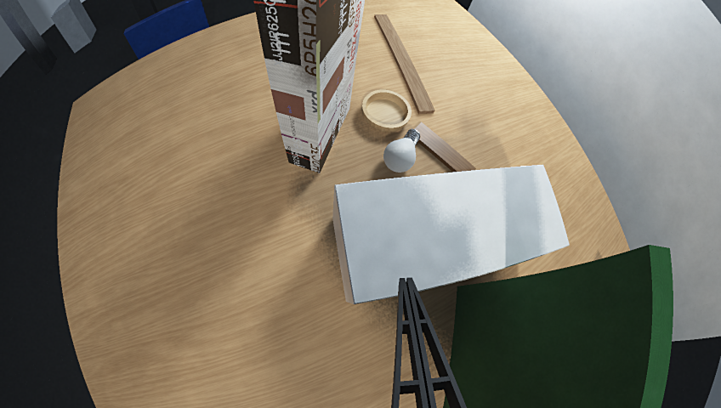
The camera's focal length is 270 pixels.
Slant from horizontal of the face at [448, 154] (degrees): 0°
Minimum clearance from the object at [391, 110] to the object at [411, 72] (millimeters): 16 mm
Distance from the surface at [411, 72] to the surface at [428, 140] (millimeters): 122 mm
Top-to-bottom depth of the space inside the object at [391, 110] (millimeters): 12 mm
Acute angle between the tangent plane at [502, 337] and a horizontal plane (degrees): 90°
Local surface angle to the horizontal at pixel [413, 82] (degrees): 1°
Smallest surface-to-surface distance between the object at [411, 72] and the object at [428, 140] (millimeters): 18 mm
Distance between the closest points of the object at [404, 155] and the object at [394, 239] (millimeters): 37 mm
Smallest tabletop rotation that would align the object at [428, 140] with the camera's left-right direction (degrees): 42°
